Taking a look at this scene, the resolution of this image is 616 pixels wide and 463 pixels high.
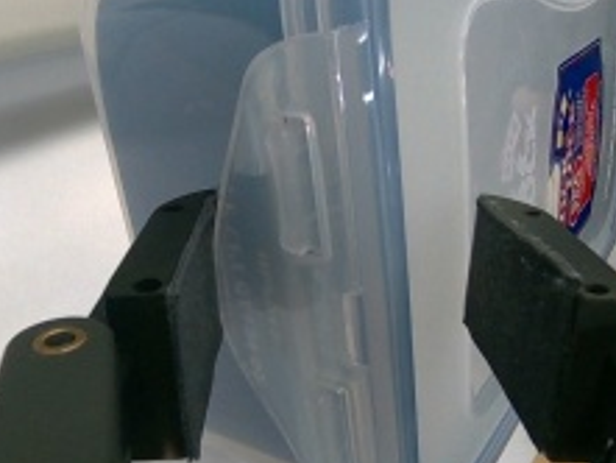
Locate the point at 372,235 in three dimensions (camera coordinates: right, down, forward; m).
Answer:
(0.011, 0.001, 0.100)

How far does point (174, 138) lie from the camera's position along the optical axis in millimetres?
136

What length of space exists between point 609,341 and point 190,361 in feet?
0.18

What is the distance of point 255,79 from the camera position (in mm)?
103

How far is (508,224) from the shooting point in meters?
0.10

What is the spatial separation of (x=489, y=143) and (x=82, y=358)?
4.97 inches

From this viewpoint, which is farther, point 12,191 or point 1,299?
point 12,191

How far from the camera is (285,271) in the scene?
11.2 cm

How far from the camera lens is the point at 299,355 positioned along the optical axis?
0.12 m

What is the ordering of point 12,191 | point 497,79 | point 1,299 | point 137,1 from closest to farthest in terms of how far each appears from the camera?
point 137,1
point 497,79
point 1,299
point 12,191

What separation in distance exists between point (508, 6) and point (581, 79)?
0.204ft

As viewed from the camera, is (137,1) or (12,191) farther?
(12,191)

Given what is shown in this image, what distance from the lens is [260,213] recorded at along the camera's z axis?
0.11 metres

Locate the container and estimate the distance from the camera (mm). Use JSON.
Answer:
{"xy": [441, 90], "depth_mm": 133}

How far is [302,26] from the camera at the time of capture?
0.10 meters

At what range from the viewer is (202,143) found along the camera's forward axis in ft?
0.43

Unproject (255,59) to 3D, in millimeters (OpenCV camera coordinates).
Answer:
(-9, -28, 102)
